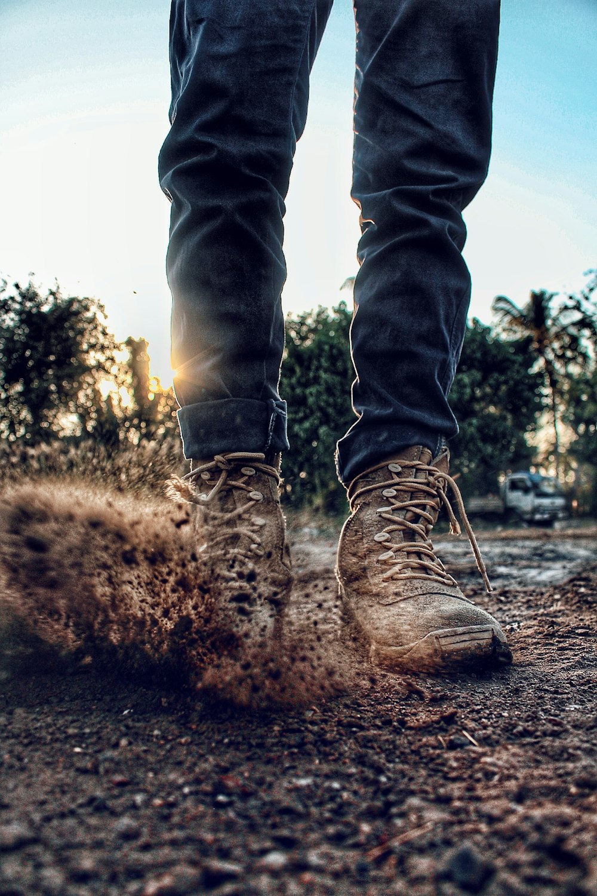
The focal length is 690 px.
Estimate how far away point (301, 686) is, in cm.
65.9
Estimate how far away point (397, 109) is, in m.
0.92
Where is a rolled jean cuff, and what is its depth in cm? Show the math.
Pixel: (233, 427)
Edge pixels: (180, 430), (286, 424)
Size in pixels = sqrt((286 - 180)**2 + (430 - 424)**2) = 106 px
Actual size ~ 13.0 cm
Depth = focal length * actual size / size in pixels = 690 * 13.0 / 106 = 84.6 cm
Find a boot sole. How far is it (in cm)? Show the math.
Pixel: (436, 647)
Edge pixels: (344, 622), (511, 656)
Size in pixels = sqrt((511 - 344)**2 + (656 - 622)**2) = 170 px
Actual size ~ 18.0 cm
Depth = focal length * actual size / size in pixels = 690 * 18.0 / 170 = 73.1 cm
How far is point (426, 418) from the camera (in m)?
0.88
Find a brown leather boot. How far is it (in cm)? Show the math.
Pixel: (411, 571)
Edge pixels: (380, 463), (439, 668)
Size in pixels = sqrt((439 - 380)**2 + (668 - 463)**2) = 213 px
Actual size ~ 25.2 cm
Depth = focal length * actual size / size in pixels = 690 * 25.2 / 213 = 81.6 cm
